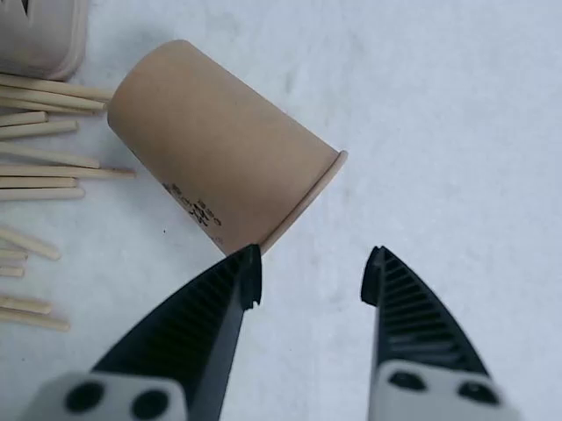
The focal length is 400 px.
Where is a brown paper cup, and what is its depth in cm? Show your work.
Pixel: (242, 167)
Edge pixels: (130, 71), (299, 214)
Size in the image = sqrt((299 - 130)**2 + (214 - 71)**2) = 221 px
True size ~ 8.6 cm
Depth = focal length * true size / size in the image = 400 * 8.6 / 221 = 15.6 cm
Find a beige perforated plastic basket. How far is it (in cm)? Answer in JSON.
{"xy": [41, 31], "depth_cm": 16.6}
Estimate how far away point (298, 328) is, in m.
0.234
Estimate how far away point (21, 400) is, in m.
0.230
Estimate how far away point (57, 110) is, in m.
0.202
